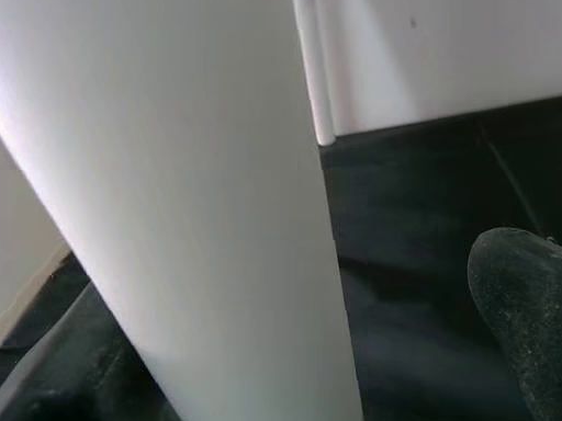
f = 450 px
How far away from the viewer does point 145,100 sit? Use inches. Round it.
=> 2 in
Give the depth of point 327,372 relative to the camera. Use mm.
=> 68 mm
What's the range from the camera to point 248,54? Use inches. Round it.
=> 2 in
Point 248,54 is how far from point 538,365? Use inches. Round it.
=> 3 in
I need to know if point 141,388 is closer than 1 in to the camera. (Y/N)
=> N
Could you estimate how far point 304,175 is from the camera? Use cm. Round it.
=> 6 cm
